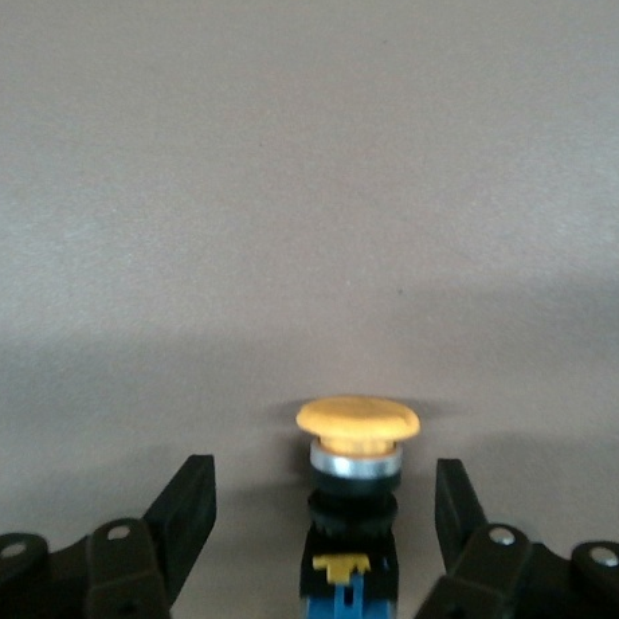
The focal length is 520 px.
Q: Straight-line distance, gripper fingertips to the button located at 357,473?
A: About 19 mm straight-line.
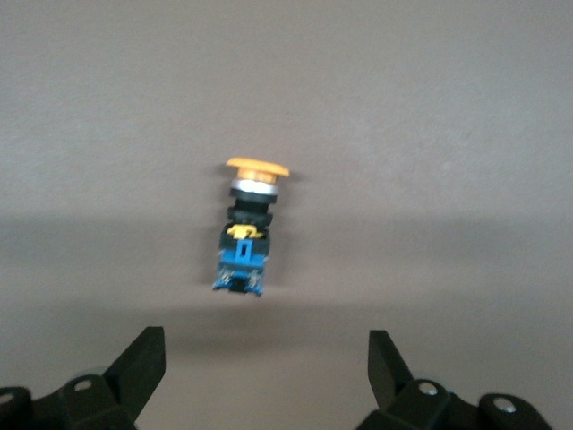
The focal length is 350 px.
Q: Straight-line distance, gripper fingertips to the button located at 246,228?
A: About 66 mm straight-line.
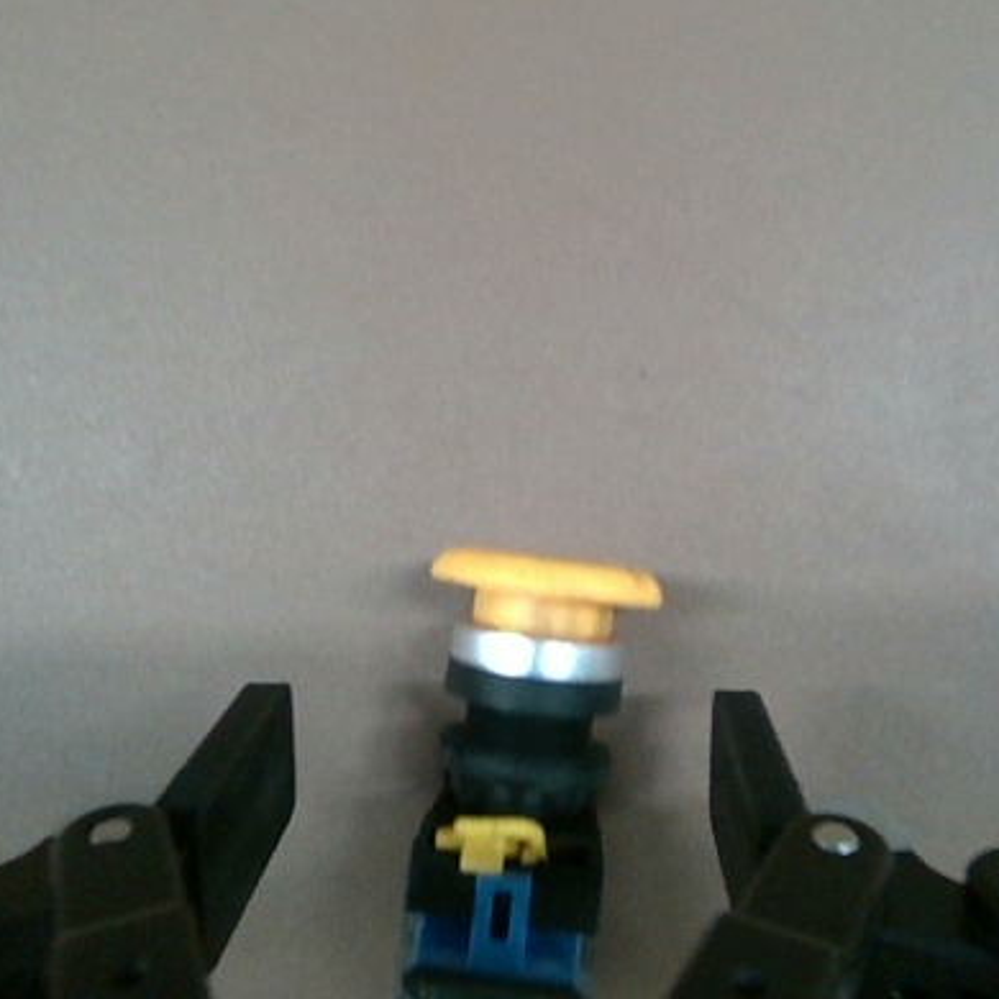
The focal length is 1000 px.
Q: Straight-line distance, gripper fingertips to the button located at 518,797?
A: About 14 mm straight-line.
